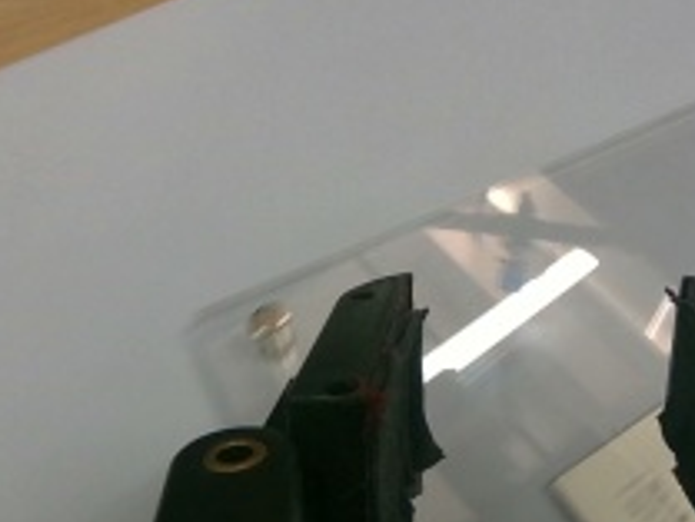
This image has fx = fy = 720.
point <480, 121> or the corner screw at <271, 327> nearer to camera
Reply in plain English.
It's the corner screw at <271, 327>.

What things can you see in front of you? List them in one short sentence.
I can see a clear plastic sheet with a shiny metal fastener at its corner, a cream-coloured label-like piece, a pale surface, a bit of wood and my black gripper fingers.

For point <663, 1> and point <310, 277>, whose distance to the camera is larger? Reply in plain English.
I think point <663, 1>.

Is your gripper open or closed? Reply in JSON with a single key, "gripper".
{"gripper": "open"}

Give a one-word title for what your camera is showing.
Acrylic

